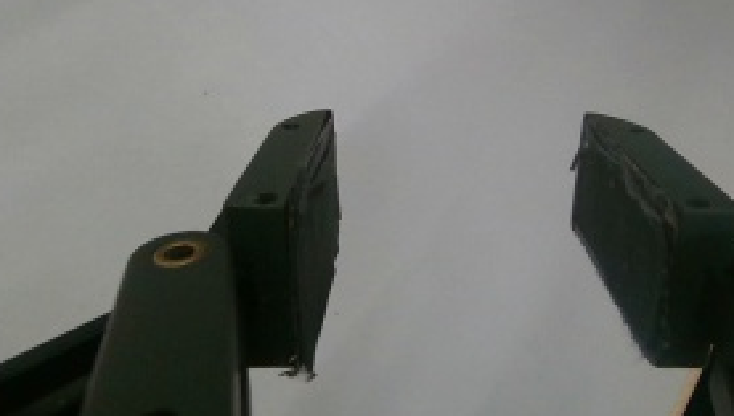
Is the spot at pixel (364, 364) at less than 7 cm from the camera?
No
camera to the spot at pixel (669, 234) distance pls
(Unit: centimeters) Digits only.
7
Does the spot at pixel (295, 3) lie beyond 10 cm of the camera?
Yes
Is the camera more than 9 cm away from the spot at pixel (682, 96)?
Yes
